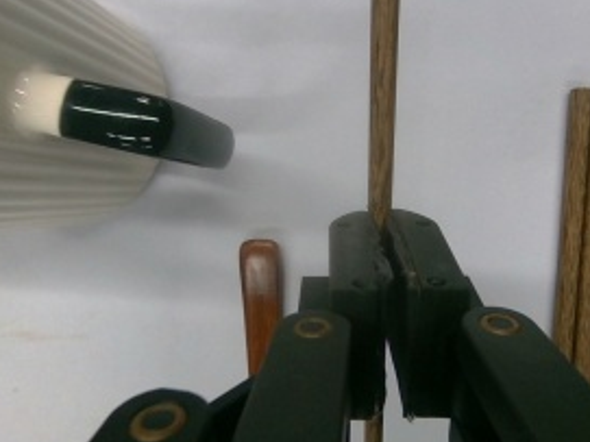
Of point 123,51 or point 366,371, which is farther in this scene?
point 123,51

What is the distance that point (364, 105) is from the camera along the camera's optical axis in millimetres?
175

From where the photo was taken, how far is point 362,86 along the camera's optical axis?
0.17 metres

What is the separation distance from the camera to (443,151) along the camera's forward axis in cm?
17.0

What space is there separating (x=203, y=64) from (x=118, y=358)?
12.4cm

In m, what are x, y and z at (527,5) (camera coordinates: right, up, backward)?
(0.084, 0.078, -0.162)

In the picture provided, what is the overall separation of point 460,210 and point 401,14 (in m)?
0.08

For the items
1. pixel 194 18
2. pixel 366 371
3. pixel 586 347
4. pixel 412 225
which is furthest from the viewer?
pixel 194 18

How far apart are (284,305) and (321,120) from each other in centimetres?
7.2

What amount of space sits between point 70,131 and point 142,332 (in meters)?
0.11

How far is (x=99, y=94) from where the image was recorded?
108 millimetres

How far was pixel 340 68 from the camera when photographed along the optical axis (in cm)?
17.7

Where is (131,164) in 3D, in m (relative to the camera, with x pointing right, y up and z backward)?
(-0.056, 0.020, -0.168)

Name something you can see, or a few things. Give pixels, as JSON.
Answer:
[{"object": "single wooden chopstick", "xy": [382, 86]}]

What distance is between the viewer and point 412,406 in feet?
0.26

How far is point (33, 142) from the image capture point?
120 mm

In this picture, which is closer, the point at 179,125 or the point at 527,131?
the point at 179,125

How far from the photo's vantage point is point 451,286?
75 millimetres
